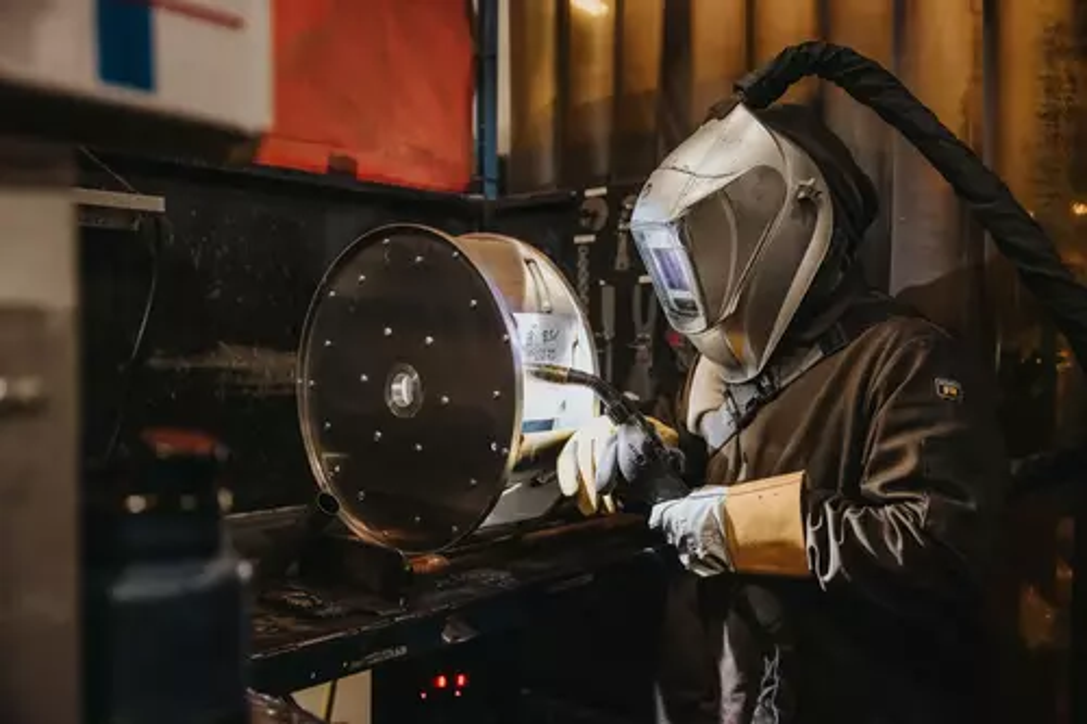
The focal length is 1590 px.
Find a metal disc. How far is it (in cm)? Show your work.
Pixel: (411, 390)
Edge pixels: (398, 225), (420, 551)
Size in the image = sqrt((420 - 398)^2 + (551 - 225)^2) = 327 px
Real size: about 39.0 cm
Distance from the camera = focal length * real size / size in the image = 1590 * 39.0 / 327 = 189.6 cm
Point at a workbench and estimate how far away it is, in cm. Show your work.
Pixel: (440, 603)
Edge pixels: (253, 655), (657, 542)
Size in the image = sqrt((657 - 253)^2 + (655 - 542)^2) = 420 px
Real size: about 48.2 cm
Distance from the camera = focal length * real size / size in the image = 1590 * 48.2 / 420 = 182.5 cm
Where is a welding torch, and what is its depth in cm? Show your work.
Pixel: (627, 416)
Edge pixels: (561, 366), (681, 496)
Size in the image = sqrt((681 - 561)^2 + (496 - 366)^2) = 177 px
Real size: about 20.9 cm
Distance from the camera = focal length * real size / size in the image = 1590 * 20.9 / 177 = 187.7 cm
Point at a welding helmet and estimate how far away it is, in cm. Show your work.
Pixel: (735, 238)
Edge pixels: (727, 381), (742, 105)
Size in the image = sqrt((742 - 727)^2 + (381 - 105)^2) = 276 px
Real size: about 31.8 cm
Distance from the camera = focal length * real size / size in the image = 1590 * 31.8 / 276 = 183.2 cm
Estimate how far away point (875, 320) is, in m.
1.817
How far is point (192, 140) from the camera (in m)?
1.042
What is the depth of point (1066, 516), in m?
1.887
